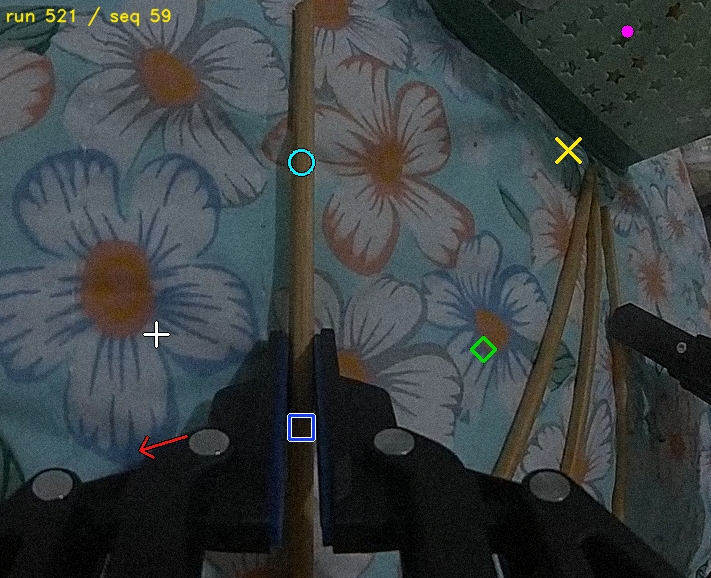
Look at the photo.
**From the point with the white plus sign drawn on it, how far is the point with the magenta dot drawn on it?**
Approximately 22 cm.

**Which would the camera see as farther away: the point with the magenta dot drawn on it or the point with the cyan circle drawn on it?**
Probably the point with the magenta dot drawn on it.

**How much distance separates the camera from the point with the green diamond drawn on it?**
Its depth is about 16 cm.

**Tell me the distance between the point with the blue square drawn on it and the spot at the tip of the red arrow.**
Approximately 4 cm.

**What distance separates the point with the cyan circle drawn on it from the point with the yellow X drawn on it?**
Around 17 cm.

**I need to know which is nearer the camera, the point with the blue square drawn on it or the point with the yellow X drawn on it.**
The point with the blue square drawn on it is in front.

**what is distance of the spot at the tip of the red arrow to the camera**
The spot at the tip of the red arrow sits about 10 cm away.

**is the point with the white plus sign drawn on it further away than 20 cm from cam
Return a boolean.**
false

